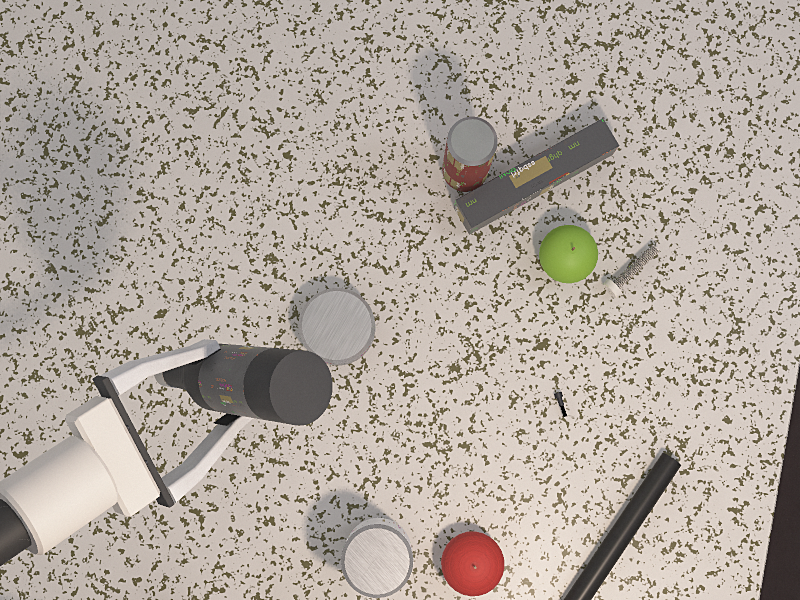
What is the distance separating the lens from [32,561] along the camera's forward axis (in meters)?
1.284

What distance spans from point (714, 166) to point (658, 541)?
1.423 ft

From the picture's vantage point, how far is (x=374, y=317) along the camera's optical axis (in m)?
1.319

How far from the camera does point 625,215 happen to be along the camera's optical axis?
4.379 ft

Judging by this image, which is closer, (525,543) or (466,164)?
(466,164)

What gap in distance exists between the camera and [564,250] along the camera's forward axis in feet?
4.163

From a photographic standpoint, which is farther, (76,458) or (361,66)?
(361,66)

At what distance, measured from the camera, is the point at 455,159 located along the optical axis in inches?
47.60

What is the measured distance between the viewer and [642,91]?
1.353 m

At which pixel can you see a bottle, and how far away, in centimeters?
(257, 383), 91.8 centimeters

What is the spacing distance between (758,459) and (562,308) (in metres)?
0.276

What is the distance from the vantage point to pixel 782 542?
6.457ft

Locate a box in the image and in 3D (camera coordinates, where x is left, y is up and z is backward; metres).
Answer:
(535,176), at (-0.152, 0.138, -1.295)

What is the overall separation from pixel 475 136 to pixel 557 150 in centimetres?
13.4

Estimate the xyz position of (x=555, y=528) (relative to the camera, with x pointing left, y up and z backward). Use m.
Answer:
(-0.173, -0.255, -1.291)

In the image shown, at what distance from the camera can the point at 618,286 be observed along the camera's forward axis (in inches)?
51.54

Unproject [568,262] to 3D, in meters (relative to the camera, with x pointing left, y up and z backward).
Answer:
(-0.185, 0.041, -1.269)

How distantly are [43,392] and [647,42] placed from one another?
80.5 cm

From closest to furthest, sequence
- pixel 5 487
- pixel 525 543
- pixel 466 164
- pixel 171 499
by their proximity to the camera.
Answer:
pixel 5 487 → pixel 171 499 → pixel 466 164 → pixel 525 543
